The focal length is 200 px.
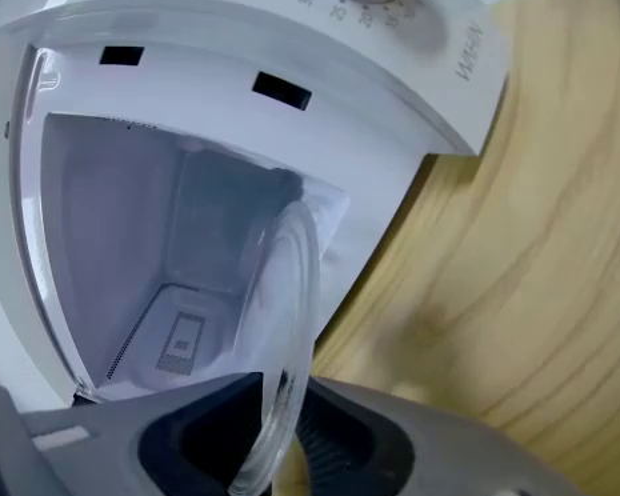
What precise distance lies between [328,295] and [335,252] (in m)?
0.032

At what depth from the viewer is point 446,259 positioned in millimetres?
101

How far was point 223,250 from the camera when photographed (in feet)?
1.241

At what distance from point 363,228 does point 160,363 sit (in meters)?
0.334

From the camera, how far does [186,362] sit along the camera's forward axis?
0.255 metres

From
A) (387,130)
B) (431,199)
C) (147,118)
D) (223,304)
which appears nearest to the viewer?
(147,118)

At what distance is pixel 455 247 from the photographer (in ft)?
0.324

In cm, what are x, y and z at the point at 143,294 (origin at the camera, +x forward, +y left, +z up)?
(27.7, 29.0, -7.3)

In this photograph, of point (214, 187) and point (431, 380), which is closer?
point (431, 380)

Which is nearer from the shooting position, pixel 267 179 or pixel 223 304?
pixel 267 179

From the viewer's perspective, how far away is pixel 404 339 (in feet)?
0.350

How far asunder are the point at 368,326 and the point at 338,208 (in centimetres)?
8.1

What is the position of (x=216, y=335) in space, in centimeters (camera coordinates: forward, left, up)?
(32.5, 17.1, -16.0)

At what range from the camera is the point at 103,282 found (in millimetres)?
175

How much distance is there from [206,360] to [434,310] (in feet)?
1.075

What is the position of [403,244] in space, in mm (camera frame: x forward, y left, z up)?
(129, -61, 3)

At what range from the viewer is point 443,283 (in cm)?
9.9

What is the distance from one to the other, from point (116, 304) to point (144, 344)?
0.080 m

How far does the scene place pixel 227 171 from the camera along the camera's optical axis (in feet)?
1.063

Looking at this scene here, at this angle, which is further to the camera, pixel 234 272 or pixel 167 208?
pixel 234 272

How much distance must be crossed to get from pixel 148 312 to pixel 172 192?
8.64 inches

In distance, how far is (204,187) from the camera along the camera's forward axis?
0.324 meters

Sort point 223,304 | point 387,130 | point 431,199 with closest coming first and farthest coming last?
point 387,130 → point 431,199 → point 223,304
